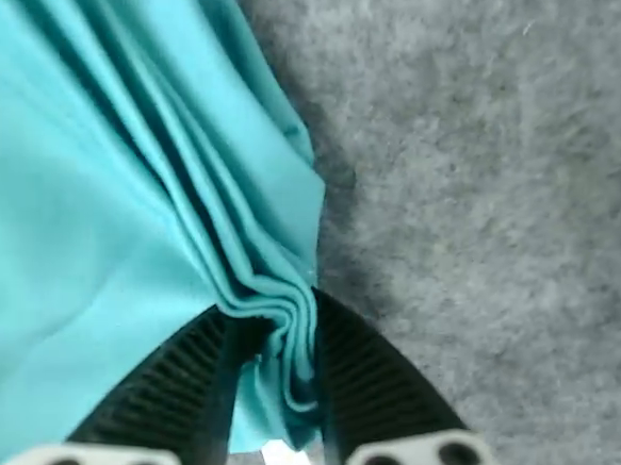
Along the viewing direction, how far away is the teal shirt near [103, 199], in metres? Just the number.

0.116

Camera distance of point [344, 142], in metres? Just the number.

0.111

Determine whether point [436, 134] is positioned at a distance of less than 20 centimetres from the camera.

yes

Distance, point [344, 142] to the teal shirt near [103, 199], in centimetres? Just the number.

5.9

